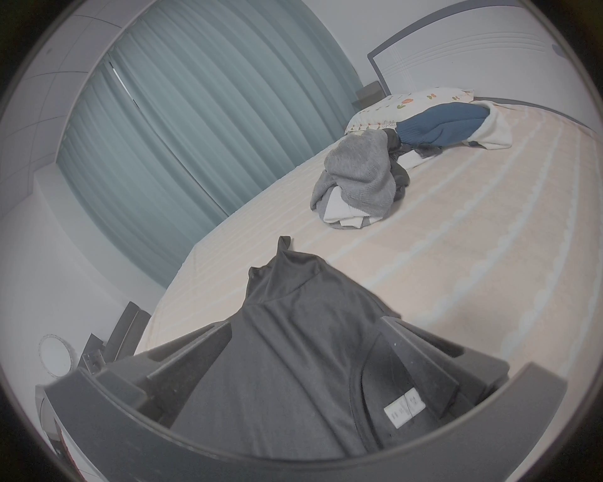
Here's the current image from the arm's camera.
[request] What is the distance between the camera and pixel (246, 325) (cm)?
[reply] 25.3 cm.
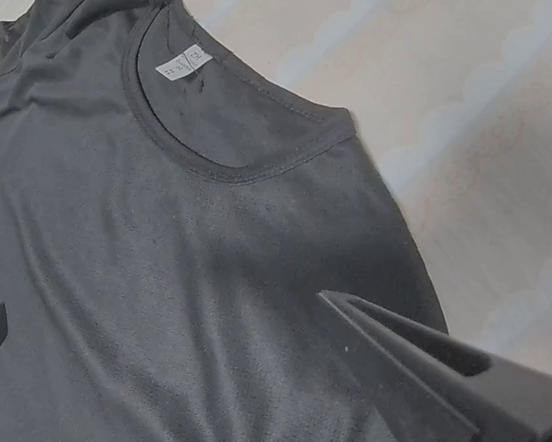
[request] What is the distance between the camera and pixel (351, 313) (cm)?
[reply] 9.5 cm.
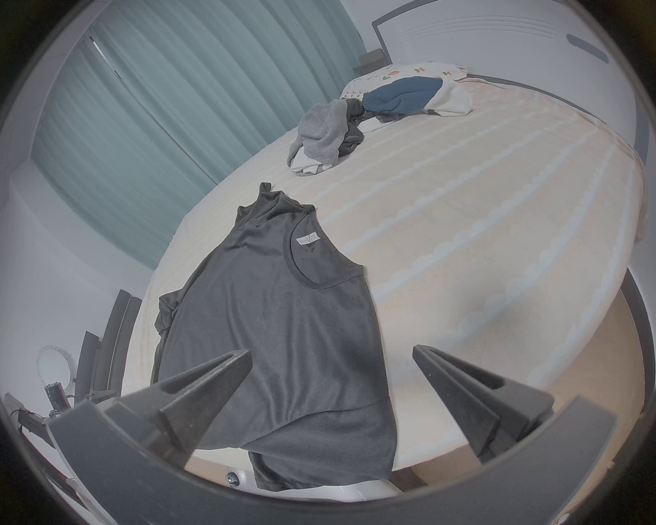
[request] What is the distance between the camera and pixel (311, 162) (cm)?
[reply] 38.3 cm.
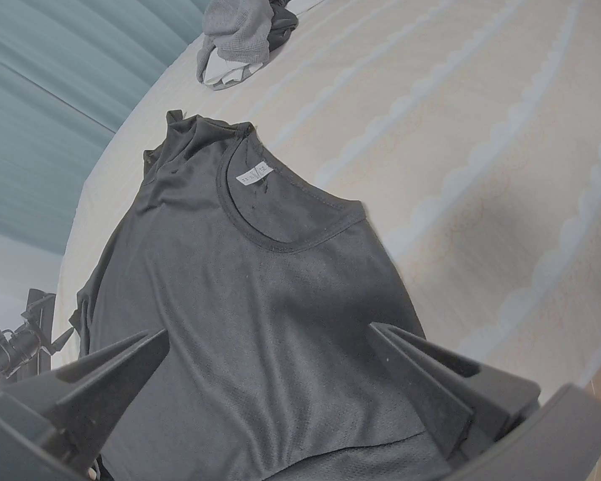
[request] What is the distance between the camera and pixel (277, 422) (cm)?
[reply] 12.3 cm.
